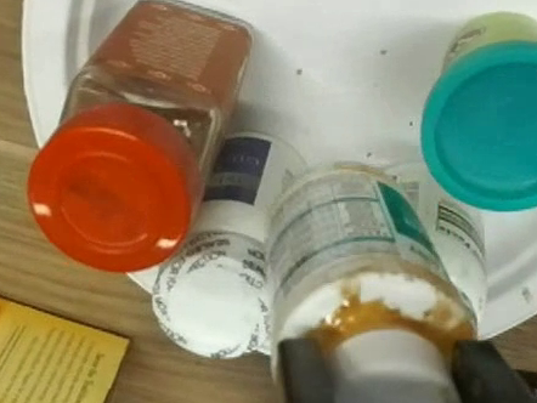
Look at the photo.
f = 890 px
sensor-to-red-capped spice jar @ <124, 160> distance	9 inches
